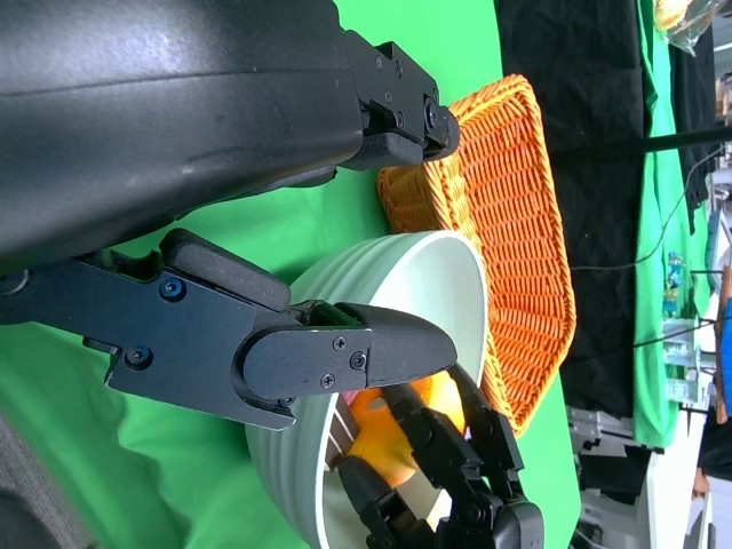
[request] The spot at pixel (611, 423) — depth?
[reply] ~101.6 cm
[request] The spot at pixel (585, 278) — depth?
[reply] ~92.0 cm
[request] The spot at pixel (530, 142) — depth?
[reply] ~43.9 cm
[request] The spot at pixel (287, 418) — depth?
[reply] ~10.8 cm
